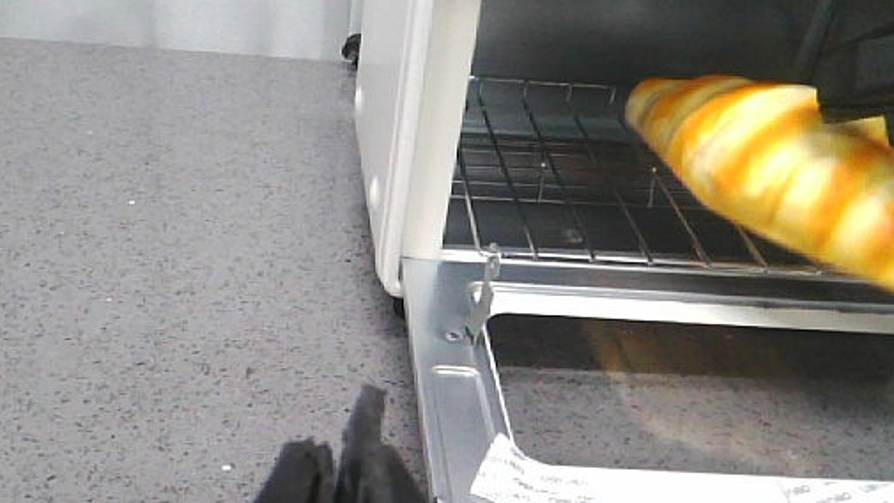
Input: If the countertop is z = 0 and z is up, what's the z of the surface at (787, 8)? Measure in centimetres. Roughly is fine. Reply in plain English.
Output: It's 11 cm up.
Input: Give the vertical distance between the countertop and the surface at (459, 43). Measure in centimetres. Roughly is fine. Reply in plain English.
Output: It's 14 cm up.
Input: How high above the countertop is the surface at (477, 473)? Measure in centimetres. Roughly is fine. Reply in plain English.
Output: It's 4 cm up.
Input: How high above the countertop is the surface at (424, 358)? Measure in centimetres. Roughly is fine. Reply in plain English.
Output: Its height is 4 cm.
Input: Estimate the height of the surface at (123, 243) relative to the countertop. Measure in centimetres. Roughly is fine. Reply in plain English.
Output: It's 0 cm up.
